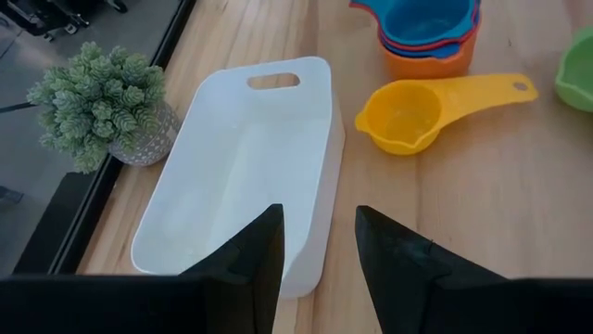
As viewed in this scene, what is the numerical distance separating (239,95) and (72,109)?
0.159m

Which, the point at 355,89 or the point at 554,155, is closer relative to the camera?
the point at 554,155

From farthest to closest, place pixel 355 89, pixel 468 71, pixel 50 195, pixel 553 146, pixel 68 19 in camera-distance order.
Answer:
1. pixel 68 19
2. pixel 50 195
3. pixel 355 89
4. pixel 468 71
5. pixel 553 146

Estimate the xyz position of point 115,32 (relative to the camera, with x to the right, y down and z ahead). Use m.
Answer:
(-1.670, -1.248, 2.707)

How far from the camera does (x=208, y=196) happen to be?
312 mm

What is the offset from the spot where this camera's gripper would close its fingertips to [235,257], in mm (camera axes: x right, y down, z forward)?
(-24, 0, -43)

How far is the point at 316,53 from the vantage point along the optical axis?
36.7 centimetres

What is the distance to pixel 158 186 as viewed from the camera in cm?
25.6

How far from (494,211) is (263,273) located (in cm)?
21.4

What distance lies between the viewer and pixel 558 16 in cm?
27.2

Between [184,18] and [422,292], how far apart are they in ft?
1.985

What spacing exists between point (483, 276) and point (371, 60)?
0.307 metres

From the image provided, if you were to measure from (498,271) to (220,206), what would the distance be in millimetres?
244

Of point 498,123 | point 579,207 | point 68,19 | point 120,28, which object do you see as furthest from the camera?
point 68,19

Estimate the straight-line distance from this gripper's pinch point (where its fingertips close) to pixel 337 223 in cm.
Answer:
15.2

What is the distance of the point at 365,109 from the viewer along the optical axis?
0.261m

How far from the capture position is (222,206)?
1.010ft

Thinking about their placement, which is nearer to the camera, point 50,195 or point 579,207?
point 579,207

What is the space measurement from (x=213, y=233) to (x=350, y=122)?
6.90 inches

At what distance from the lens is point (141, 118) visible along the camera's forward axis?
313 mm

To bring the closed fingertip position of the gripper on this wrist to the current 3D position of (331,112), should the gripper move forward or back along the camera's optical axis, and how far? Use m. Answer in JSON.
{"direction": "forward", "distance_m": 0.132}

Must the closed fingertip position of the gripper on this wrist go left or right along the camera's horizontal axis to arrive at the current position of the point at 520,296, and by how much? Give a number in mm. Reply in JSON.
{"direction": "right", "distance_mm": 19}

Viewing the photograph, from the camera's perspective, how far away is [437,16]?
25.2 centimetres

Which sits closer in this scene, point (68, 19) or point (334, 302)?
point (334, 302)

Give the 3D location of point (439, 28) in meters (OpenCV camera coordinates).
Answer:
(0.119, -0.119, 0.251)

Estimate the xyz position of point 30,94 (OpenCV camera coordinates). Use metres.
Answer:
(-0.276, -0.078, 0.305)

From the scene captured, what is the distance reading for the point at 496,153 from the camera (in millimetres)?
237
